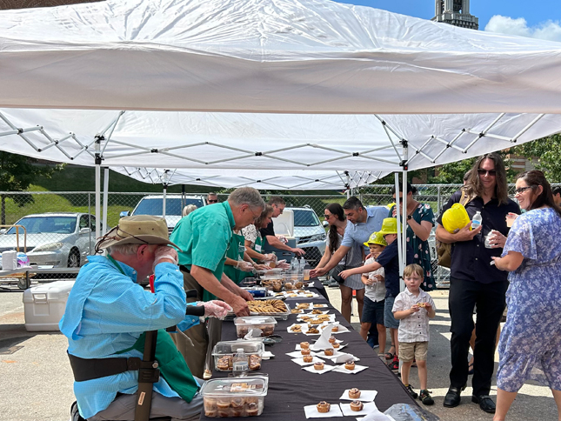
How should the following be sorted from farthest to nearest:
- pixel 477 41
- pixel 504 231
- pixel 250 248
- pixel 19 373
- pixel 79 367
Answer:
pixel 250 248 → pixel 19 373 → pixel 504 231 → pixel 477 41 → pixel 79 367

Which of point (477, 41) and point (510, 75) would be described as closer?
point (510, 75)

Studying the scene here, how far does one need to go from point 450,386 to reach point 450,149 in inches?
90.4

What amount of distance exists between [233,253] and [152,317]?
334cm

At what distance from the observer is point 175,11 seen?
3.25 meters

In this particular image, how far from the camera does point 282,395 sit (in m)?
2.26

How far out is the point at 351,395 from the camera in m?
2.15

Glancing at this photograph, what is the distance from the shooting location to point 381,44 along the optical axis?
2.94 m

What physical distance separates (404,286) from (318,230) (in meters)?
7.37

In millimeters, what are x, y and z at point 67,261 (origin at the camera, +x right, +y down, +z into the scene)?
(-4841, 1160, 12454)

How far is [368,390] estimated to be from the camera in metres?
2.23

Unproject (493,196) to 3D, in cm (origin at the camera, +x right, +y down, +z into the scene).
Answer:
(172, -12, 417)

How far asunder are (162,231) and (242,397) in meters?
0.84

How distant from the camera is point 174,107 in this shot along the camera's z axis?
265cm

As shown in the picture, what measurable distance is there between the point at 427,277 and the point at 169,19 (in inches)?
150

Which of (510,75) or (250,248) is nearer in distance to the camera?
(510,75)

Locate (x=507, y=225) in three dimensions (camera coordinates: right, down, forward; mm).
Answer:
(1741, 117, 3965)

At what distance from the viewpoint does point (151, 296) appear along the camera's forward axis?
2.25m

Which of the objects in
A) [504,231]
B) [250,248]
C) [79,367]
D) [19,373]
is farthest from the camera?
[250,248]

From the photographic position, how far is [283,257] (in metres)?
8.55

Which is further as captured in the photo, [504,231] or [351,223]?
[351,223]

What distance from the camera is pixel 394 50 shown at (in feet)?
9.09

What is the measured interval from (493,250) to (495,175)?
614 millimetres
